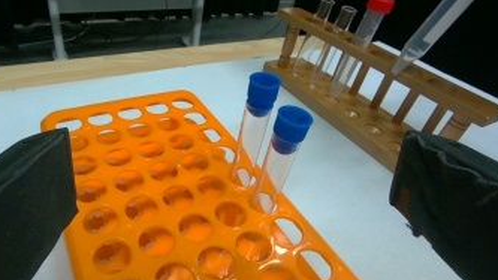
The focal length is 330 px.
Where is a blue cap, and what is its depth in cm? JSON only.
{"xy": [263, 84], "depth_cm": 16.4}
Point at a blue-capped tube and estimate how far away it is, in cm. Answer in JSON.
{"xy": [293, 123], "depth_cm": 14.6}
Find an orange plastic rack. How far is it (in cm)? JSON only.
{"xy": [174, 246], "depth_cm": 16.4}
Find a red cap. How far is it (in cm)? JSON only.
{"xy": [380, 3], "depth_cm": 29.3}
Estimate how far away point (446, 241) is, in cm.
6.9
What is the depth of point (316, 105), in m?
0.371
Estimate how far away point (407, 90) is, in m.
0.443
